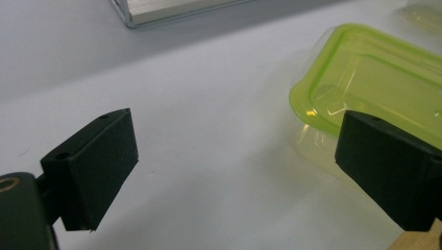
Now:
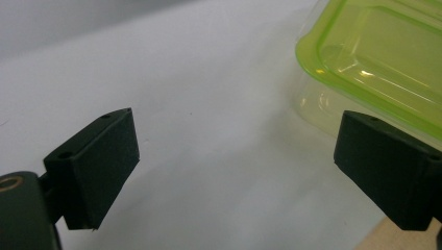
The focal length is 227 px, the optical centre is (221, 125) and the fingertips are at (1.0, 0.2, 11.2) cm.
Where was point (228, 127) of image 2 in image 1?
[228, 160]
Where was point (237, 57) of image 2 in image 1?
[238, 95]
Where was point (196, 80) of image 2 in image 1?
[200, 116]
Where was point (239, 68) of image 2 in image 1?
[239, 105]
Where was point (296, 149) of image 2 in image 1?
[292, 183]
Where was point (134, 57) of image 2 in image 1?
[145, 93]
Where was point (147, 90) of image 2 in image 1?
[154, 124]
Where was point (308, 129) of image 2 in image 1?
[303, 165]
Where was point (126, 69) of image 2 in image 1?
[136, 104]
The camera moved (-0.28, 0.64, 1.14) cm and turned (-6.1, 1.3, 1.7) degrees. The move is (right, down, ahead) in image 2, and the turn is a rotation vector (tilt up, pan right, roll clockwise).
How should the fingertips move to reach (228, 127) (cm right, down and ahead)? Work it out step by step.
Match in image 1: (228, 160)
Lens distortion: small
With the camera's turn undone = (228, 160) rotated by (6.1, -1.3, -1.7) degrees = (223, 135)
Disparity in y = 135 − 127 = 8 px, too small to triangulate
Depth by eye ≈ 14.2 cm
Right of the camera = (x − centre x) × depth ÷ focal length = (228 − 221) × 14.2 ÷ 227 = 0.4 cm
Down from the camera = (y − centre y) × depth ÷ focal length = (127 − 125) × 14.2 ÷ 227 = 0.1 cm
From the fingertips = (right, down, depth) − fingertips = (0.4, 0.1, 14.2) − (1.0, 0.2, 11.2) = (-0.6, -0.1, 3.0) cm
Is that point where the fingertips would close? no
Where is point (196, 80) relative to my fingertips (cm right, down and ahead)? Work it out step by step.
Match in image 1: (200, 116)
Lens distortion: small
With the camera's turn undone = (200, 116) rotated by (6.1, -1.3, -1.7) degrees = (194, 92)
Disparity in y = 92 − 80 = 12 px
Pixels from centre = 92 − 125 = -33 px
Depth = (focal length × move down − pixels from centre × move ahead) ÷ disparity = (227 × 0.64 − (-33) × 1.14) ÷ 12 = (145.28 − (-37.62)) ÷ 12 = 182.9 ÷ 12 = 15.2 cm
Right of the camera = (x − centre x) × depth ÷ focal length = (196 − 221) × 15.2 ÷ 227 = -1.7 cm
Down from the camera = (y − centre y) × depth ÷ focal length = (80 − 125) × 15.2 ÷ 227 = -3.0 cm
From the fingertips = (right, down, depth) − fingertips = (-1.7, -3.0, 15.2) − (1.0, 0.2, 11.2) = (-2.7, -3.2, 4.0) cm
Is that point where the fingertips would close? no
